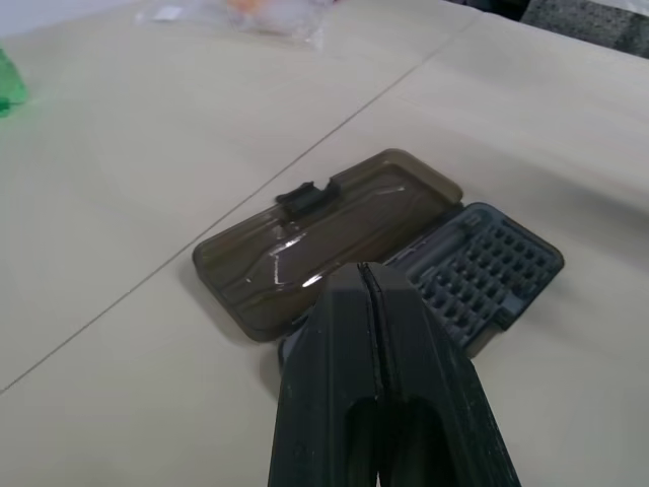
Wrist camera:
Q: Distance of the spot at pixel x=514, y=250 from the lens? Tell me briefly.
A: Measured from the camera, the spot at pixel x=514, y=250 is 27.1 centimeters away.
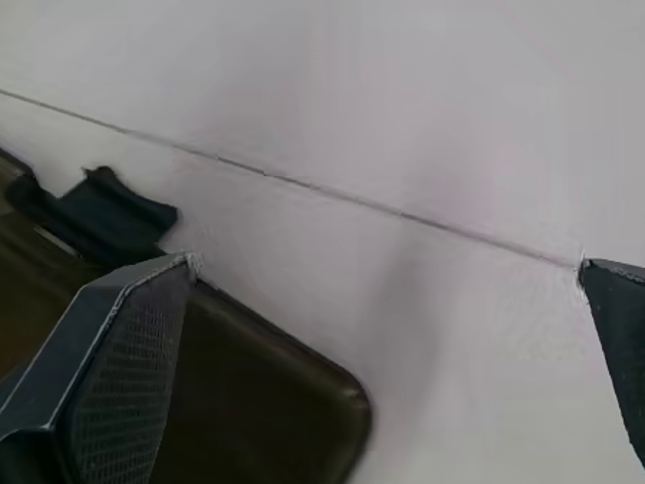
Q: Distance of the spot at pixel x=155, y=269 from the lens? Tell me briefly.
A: Measured from the camera, the spot at pixel x=155, y=269 is 8.6 centimeters away.
